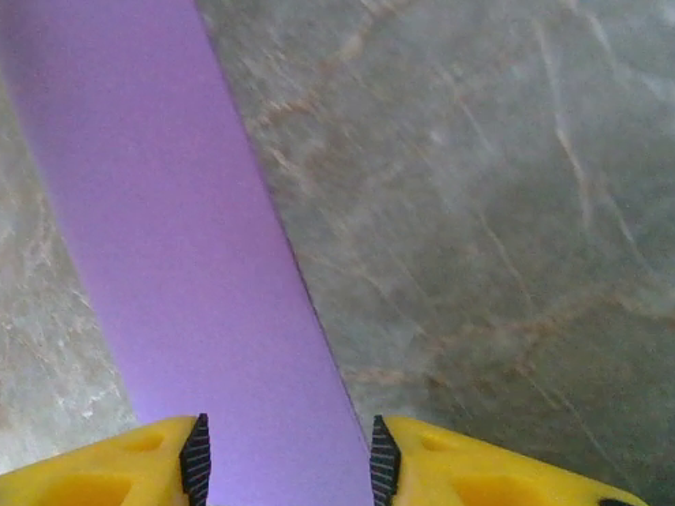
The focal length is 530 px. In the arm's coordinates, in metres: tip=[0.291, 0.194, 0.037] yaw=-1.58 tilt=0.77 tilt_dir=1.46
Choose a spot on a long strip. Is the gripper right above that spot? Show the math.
Long strip: pixel (162, 191)
Spot straight below the gripper: (361, 389)
Gap right in the image ≈ -0.061 m
Gap up in the image ≈ 0.028 m
Image right, in the arm's axes = (cos(yaw), sin(yaw)) = (cos(-1.58), sin(-1.58)) = (-0.009, -1.000)
Image up, in the arm's axes = (-sin(yaw), cos(yaw)) = (1.000, -0.009)
Move = gap right · image right + gap up · image up = -0.061 · (-0.009, -1.000) + 0.028 · (1.000, -0.009) = (0.029, 0.061) m
New position = tip + move = (0.291, 0.194) + (0.029, 0.061) = (0.320, 0.255) m
Distance to move = √(0.029² + 0.061²) = 0.068 m
Lined up (within 0.02 m)? 0.068 ≥ 0.02, so no
